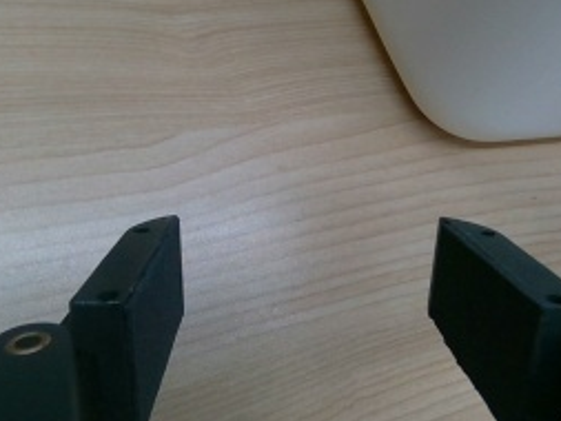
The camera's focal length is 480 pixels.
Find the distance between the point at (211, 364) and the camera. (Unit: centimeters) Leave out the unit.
14.5
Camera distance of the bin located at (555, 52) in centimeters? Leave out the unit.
16.5
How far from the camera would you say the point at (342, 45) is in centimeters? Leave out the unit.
22.6
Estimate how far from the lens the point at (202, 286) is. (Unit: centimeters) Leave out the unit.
15.5
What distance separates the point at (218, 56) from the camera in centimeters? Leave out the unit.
20.4
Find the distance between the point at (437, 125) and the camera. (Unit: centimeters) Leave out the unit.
20.4
